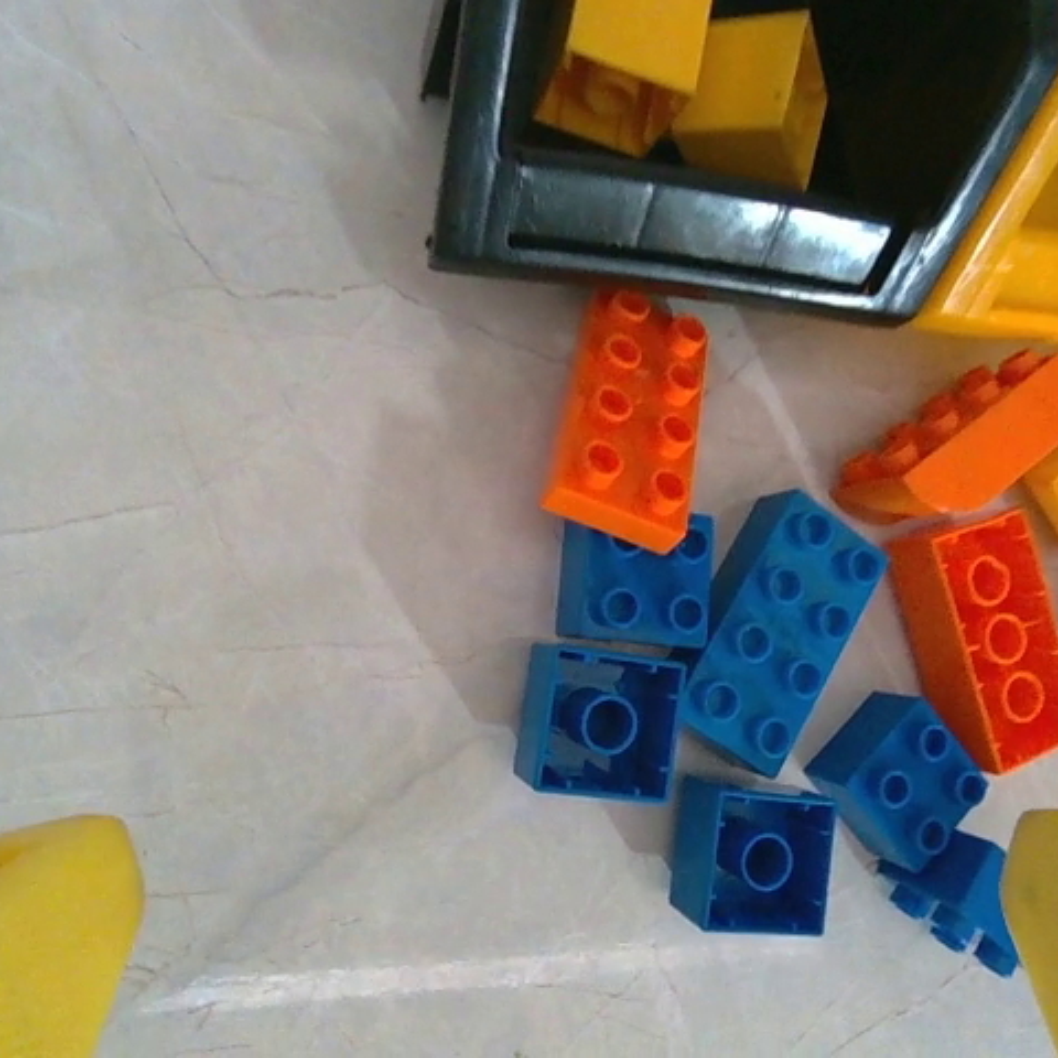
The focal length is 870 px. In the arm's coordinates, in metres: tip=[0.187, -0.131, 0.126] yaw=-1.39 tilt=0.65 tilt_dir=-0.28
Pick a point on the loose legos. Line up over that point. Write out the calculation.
Loose legos: pixel (781, 631)
Going straight down, the gripper lands at: (409, 739)
Error right in the picture: about 0.086 m
Error up in the picture: about 0.024 m
Picture right, in the arm's axes = (cos(yaw), sin(yaw)) = (cos(-1.39), sin(-1.39)) = (0.180, -0.984)
Picture up, in the arm's axes = (-sin(yaw), cos(yaw)) = (0.984, 0.180)
Move = error right * picture right + error up * picture up = 0.086 * (0.180, -0.984) + 0.024 * (0.984, 0.180) = (0.039, -0.080) m
Target = tip + move = (0.187, -0.131) + (0.039, -0.080) = (0.226, -0.211) m
Distance to move = sqrt(0.039^2 + (-0.080)^2) = 0.089 m
Lined up already (within 0.02 m)? 0.089 >= 0.02, so no
